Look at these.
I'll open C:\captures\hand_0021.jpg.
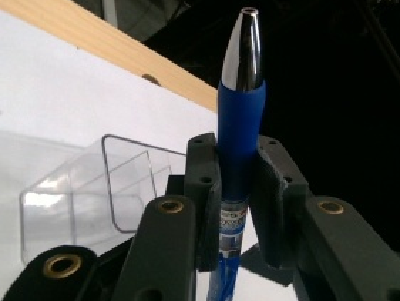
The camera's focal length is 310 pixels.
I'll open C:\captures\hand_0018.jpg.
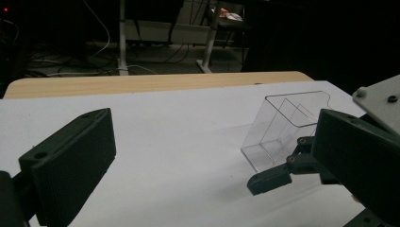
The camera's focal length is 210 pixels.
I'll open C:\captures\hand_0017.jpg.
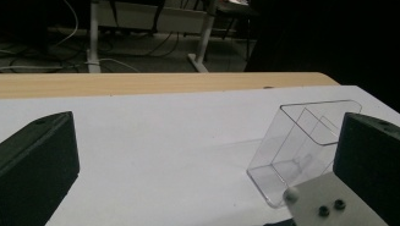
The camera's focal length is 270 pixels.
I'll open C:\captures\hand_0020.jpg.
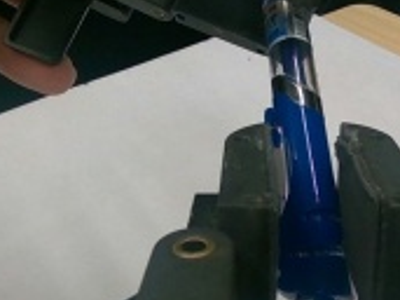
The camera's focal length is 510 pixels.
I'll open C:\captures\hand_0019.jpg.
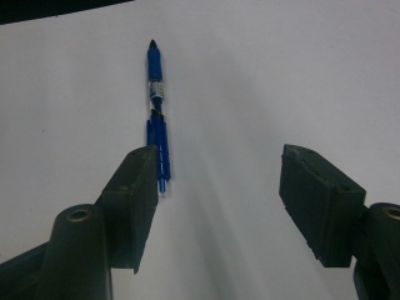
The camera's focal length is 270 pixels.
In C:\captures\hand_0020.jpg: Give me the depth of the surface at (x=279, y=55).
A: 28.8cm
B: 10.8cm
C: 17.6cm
B
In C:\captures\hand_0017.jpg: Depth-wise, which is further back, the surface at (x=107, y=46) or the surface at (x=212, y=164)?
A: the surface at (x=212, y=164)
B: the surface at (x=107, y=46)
B
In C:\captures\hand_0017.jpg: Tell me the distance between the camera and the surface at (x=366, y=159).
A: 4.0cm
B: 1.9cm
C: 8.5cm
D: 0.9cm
C
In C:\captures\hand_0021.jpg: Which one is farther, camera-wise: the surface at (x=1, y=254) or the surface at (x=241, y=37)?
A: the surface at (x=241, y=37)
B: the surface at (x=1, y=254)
B
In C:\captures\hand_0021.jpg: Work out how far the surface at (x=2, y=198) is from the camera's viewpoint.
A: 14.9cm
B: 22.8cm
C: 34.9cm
B
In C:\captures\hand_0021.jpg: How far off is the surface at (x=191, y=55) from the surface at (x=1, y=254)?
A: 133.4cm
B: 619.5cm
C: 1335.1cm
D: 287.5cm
A
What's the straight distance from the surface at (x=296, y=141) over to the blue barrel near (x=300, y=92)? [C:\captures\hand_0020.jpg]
1.1cm
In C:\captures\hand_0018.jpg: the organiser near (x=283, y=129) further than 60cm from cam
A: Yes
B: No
B
